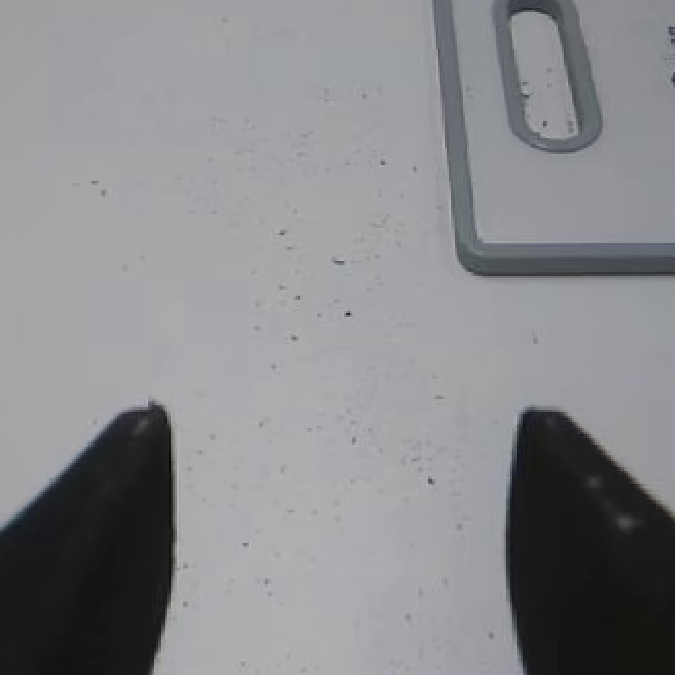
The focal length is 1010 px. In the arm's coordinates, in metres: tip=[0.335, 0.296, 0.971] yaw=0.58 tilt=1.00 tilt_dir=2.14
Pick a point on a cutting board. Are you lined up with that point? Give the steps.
Cutting board: at (671, 132)
Spot straight below the gripper: below the picture
Offset right in the picture ≈ 0.153 m
Offset up in the picture ≈ 0.249 m
Picture right, in the arm's axes = (cos(yaw), sin(yaw)) = (cos(0.58), sin(0.58)) = (0.836, 0.548)
Picture up, in the arm's axes = (-sin(yaw), cos(yaw)) = (-0.548, 0.836)
Move = offset right × picture right + offset up × picture up = 0.153 × (0.836, 0.548) + 0.249 × (-0.548, 0.836) = (-0.009, 0.292) m
New position = tip + move = (0.335, 0.296) + (-0.009, 0.292) = (0.326, 0.588) m
Length of the move = √((-0.009)² + 0.292²) = 0.292 m
Lined up (within 0.02 m)? 0.292 ≥ 0.02, so no
